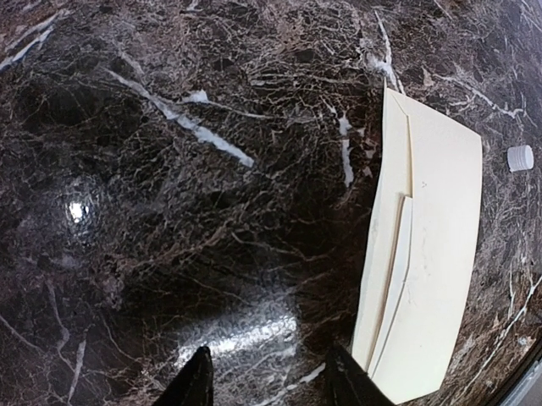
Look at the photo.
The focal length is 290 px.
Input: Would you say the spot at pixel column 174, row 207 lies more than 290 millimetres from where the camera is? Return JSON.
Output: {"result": false}
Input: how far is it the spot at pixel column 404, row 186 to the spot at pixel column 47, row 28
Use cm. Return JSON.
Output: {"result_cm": 22.6}
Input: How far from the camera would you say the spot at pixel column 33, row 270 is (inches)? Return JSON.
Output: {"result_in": 4.2}
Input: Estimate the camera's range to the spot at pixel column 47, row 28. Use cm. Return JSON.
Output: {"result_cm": 10.3}
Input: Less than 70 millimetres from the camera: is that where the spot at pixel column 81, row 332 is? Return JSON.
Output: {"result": false}
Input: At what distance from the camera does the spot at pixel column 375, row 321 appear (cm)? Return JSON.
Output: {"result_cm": 16.1}
